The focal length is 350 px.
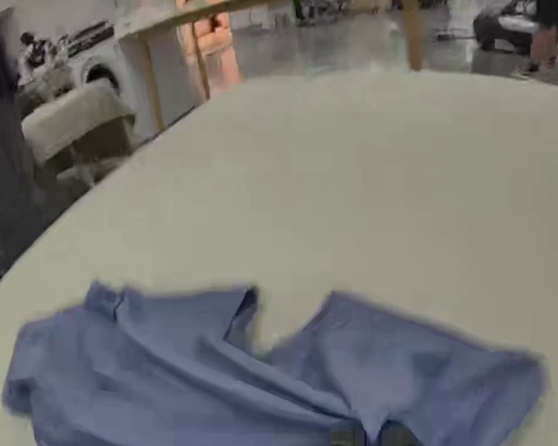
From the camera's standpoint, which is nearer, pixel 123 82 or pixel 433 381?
pixel 433 381

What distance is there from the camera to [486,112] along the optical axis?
55.4 cm

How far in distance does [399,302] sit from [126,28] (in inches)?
93.17

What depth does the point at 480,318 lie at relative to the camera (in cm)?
23.8

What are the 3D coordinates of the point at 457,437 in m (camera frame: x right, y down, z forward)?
(0.100, 0.127, 0.162)

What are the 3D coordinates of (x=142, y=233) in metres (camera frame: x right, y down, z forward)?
(-0.195, 0.010, 0.487)

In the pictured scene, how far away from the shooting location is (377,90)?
2.421 ft

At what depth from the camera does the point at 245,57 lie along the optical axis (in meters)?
4.69

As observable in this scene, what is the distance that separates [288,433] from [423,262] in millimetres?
197

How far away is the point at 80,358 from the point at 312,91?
0.73 meters

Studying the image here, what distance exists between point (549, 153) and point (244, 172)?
46.3 cm

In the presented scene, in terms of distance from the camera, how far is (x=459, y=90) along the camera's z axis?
669 mm

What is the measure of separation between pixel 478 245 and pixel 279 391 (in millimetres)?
231

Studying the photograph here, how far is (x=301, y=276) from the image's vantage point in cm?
33.2

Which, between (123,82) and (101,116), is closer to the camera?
(101,116)

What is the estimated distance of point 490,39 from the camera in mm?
2689

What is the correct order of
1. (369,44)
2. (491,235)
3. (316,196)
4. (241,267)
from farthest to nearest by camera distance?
1. (369,44)
2. (316,196)
3. (241,267)
4. (491,235)

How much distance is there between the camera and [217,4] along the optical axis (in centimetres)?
161.5

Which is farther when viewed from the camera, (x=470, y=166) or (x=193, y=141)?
(x=193, y=141)

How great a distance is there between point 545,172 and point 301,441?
1.433 ft

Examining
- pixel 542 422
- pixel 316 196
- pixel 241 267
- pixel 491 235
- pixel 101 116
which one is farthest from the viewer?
pixel 101 116

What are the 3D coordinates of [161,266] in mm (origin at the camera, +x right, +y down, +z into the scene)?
(-142, 48, 412)

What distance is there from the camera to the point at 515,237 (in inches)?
11.66
